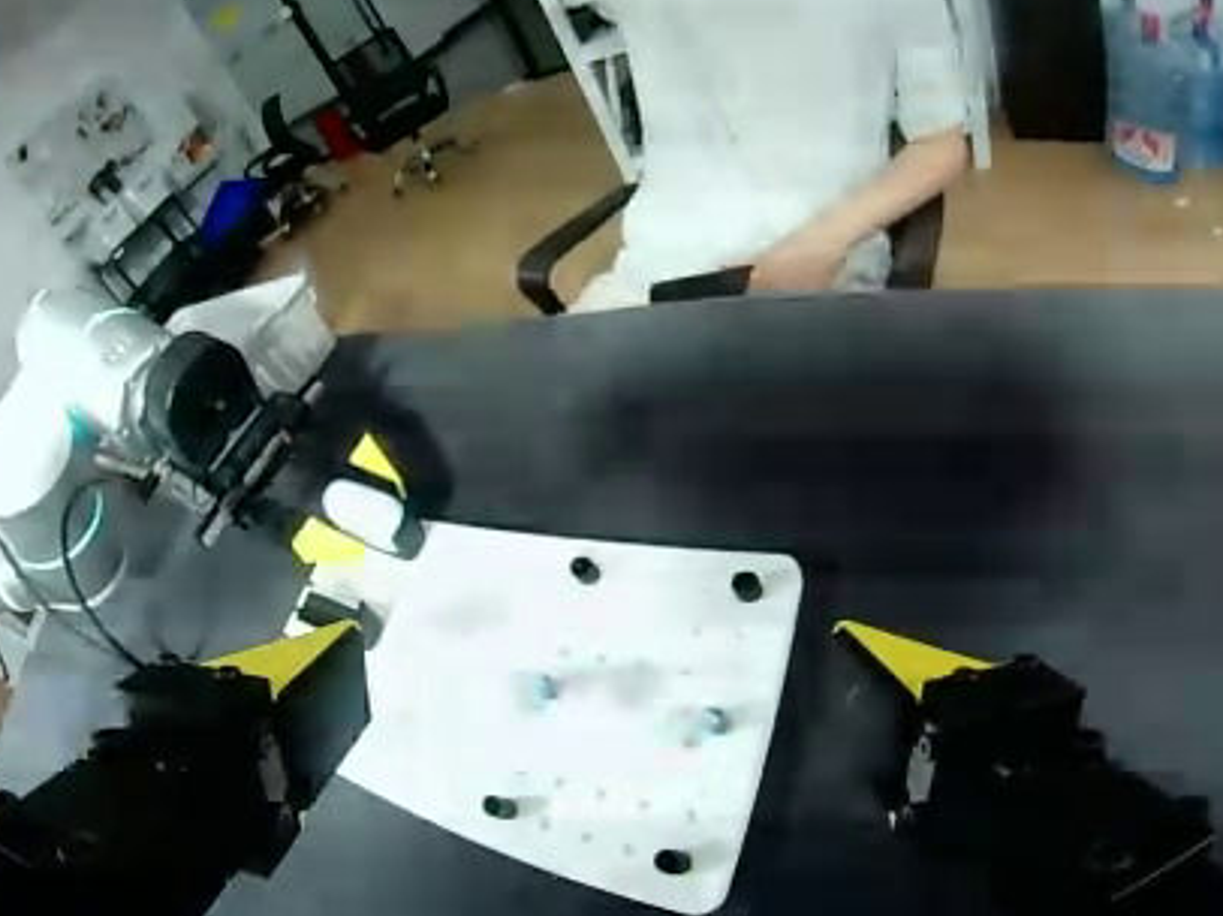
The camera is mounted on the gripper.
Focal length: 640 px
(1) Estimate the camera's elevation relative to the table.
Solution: ~26.0 centimetres
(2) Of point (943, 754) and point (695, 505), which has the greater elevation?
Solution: point (943, 754)
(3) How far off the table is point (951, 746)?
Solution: ~17.9 centimetres
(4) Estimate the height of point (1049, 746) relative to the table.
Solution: ~17.5 centimetres
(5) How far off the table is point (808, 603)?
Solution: ~0.0 centimetres
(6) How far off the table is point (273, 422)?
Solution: ~8.9 centimetres
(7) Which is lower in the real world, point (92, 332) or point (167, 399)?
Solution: point (167, 399)
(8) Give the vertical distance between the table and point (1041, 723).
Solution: ~17.7 centimetres
